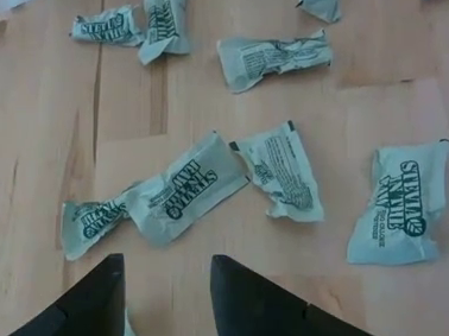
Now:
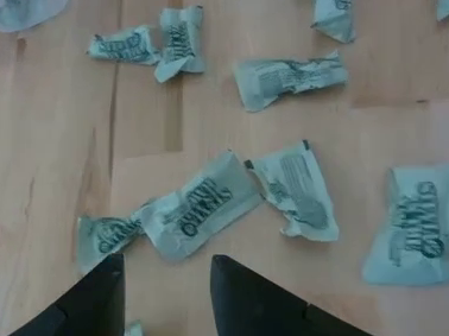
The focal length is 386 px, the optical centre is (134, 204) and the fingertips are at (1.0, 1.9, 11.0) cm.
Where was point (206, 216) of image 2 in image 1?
[191, 198]
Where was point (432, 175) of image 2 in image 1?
[416, 154]
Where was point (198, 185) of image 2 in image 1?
[183, 168]
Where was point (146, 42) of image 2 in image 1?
[129, 22]
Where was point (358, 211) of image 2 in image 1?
[342, 192]
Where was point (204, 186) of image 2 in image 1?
[189, 169]
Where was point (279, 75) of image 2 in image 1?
[264, 55]
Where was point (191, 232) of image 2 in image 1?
[176, 215]
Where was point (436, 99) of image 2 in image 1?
[421, 78]
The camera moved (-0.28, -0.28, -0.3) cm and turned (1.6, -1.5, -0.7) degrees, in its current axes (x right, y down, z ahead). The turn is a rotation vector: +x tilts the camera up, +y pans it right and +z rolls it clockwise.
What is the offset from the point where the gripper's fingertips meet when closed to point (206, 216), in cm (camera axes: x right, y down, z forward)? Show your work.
In image 1: (191, 198)
Lens distortion: small
Corrected for the turn = (191, 198) rotated by (-1.6, 1.5, 0.7) degrees = (201, 210)
Disparity in y = 210 - 216 = -6 px, too small to triangulate
Depth by eye: about 19.5 cm
Right of the camera = (x - centre x) * depth / focal length = (206 - 134) * 19.5 / 386 = 3.6 cm
Down from the camera = (y - centre y) * depth / focal length = (216 - 204) * 19.5 / 386 = 0.6 cm
From the fingertips = (right, down, depth) - fingertips = (3.6, 0.6, 19.5) - (1.0, 1.9, 11.0) = (2.6, -1.3, 8.5) cm
Would closing now pinch that exact spot? no
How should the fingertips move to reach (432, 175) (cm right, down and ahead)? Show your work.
In image 1: (416, 154)
Lens distortion: small
Corrected for the turn = (416, 154) rotated by (-1.6, 1.5, 0.7) degrees = (431, 168)
Disparity in y = 168 - 175 = -7 px, too small to triangulate
Depth by eye: about 16.4 cm
Right of the camera: about 12.9 cm
Down from the camera: about -1.3 cm
From the fingertips = (right, down, depth) - fingertips = (12.9, -1.3, 16.4) - (1.0, 1.9, 11.0) = (11.9, -3.2, 5.4) cm
Would closing now pinch that exact spot? no
